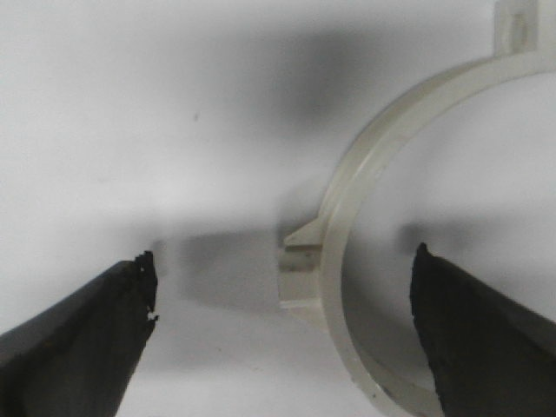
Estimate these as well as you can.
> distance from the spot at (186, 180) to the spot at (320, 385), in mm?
Approximately 82 millimeters.
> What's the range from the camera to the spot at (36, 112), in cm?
Approximately 12.2 centimeters.
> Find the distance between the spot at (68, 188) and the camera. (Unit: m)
Approximately 0.127 meters.
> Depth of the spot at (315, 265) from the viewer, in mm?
Approximately 121 millimeters.
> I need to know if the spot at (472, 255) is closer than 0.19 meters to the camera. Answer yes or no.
Yes.
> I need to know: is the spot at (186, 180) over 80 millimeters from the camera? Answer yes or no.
Yes.
